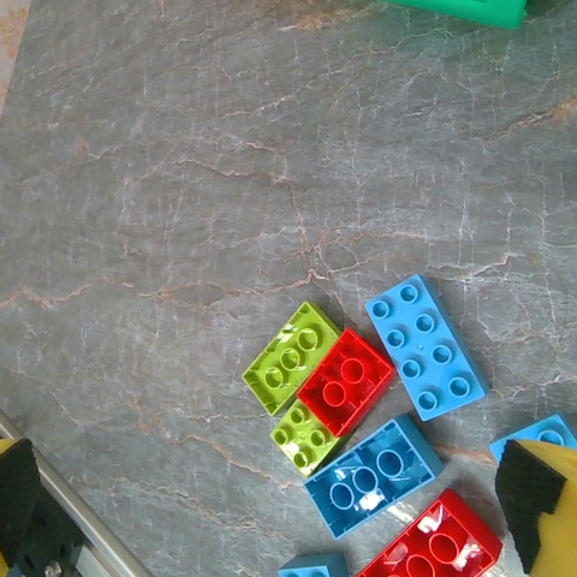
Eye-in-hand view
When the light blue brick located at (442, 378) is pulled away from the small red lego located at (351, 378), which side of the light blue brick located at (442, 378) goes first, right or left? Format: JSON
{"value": "right"}
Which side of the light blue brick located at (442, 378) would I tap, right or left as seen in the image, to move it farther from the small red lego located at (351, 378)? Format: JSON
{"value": "left"}
